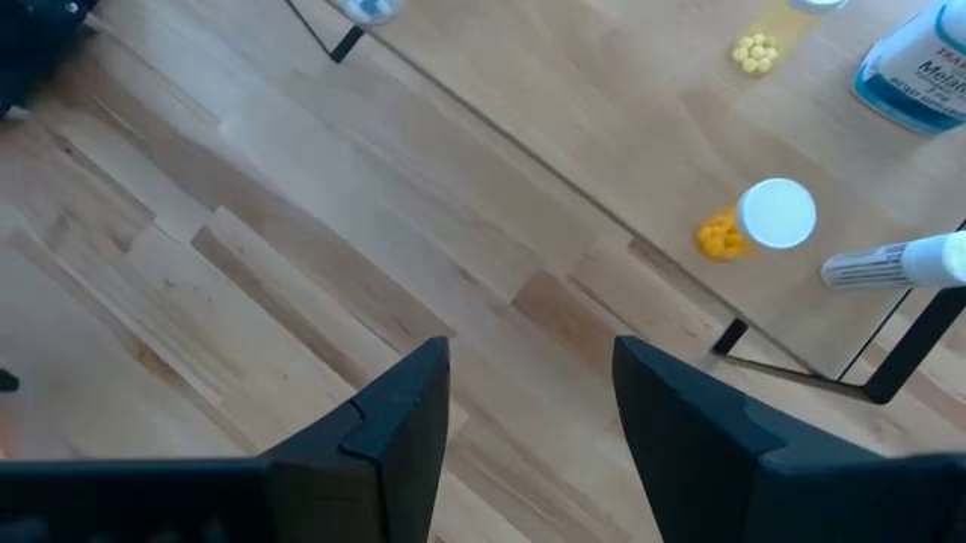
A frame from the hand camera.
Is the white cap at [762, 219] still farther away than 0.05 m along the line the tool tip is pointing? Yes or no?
yes
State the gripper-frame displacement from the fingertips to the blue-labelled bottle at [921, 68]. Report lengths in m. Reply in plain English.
0.168 m right, 0.064 m up and 0.124 m forward to reach the blue-labelled bottle at [921, 68].
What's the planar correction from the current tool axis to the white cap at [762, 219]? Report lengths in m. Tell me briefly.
0.088 m right and 0.011 m up, roughly.
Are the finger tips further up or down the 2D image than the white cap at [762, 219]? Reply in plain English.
In the 2D image, the finger tips appear further down.
